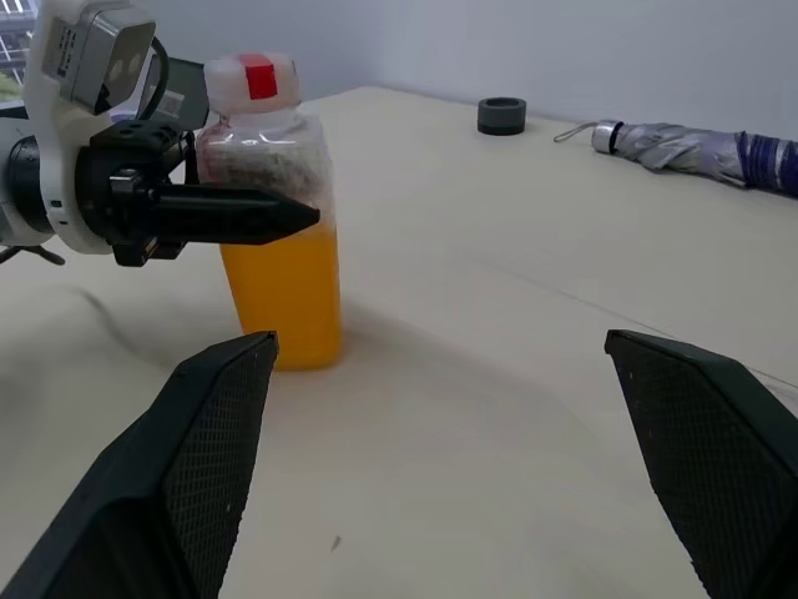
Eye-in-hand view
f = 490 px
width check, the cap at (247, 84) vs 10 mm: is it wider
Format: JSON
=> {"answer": true}
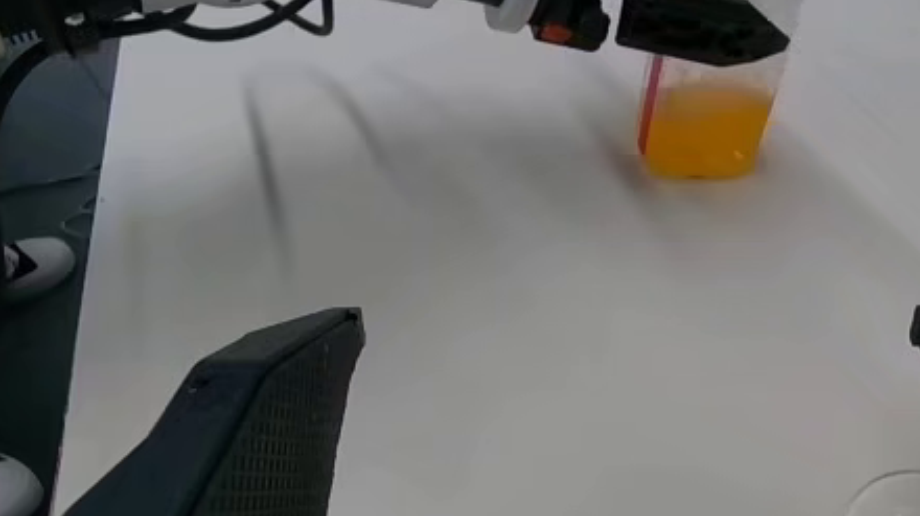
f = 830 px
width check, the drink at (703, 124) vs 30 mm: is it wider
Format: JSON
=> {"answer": true}
